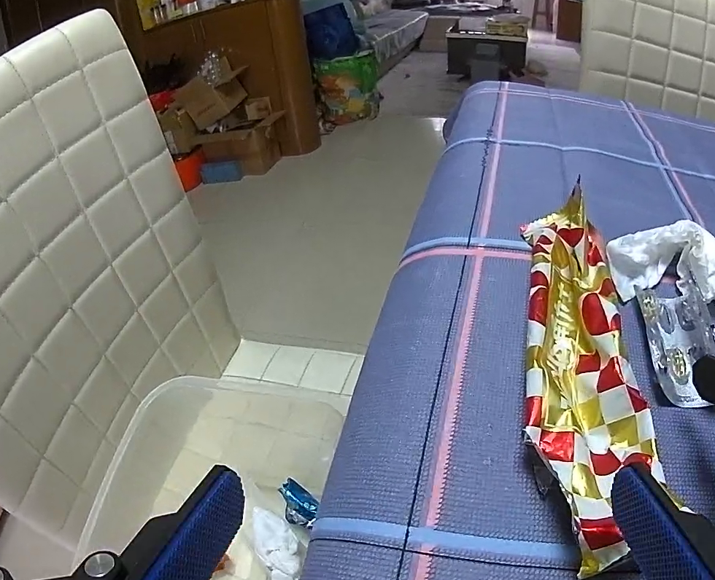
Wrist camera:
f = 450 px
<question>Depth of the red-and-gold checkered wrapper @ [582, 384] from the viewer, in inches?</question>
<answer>~6 inches</answer>
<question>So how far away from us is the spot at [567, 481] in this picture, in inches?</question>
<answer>~5 inches</answer>
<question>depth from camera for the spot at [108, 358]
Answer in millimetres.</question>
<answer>~419 millimetres</answer>
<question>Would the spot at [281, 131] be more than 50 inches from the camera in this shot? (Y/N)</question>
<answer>Y</answer>
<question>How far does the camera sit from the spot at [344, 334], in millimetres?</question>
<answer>~1290 millimetres</answer>
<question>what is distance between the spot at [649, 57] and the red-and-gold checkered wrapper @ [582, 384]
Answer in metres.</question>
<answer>~0.63 metres</answer>
